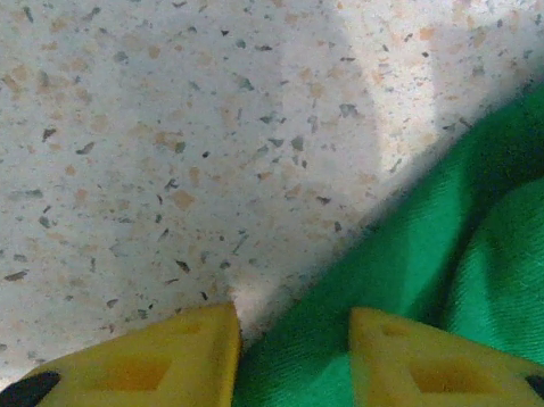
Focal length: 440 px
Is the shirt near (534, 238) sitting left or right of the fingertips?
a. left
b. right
b
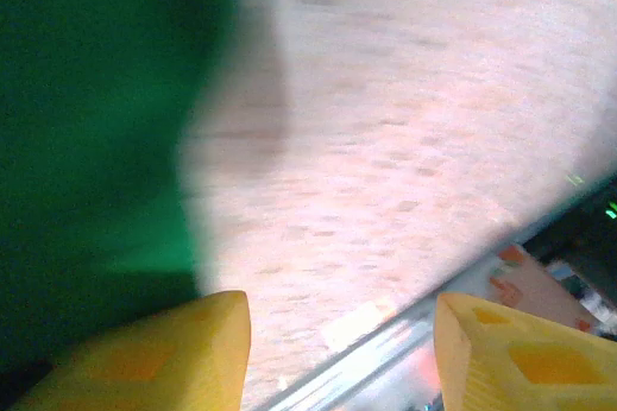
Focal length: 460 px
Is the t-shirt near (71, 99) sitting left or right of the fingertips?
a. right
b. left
b
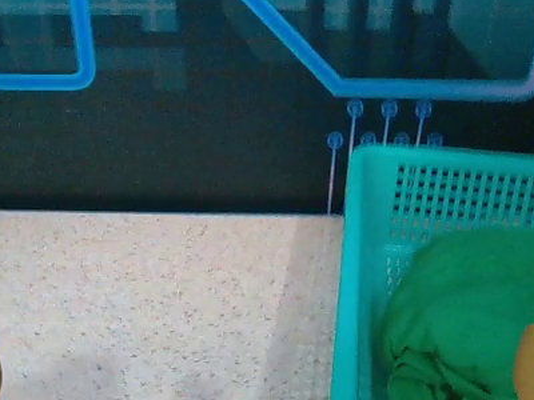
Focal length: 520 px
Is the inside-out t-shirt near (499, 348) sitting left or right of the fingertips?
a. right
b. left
a
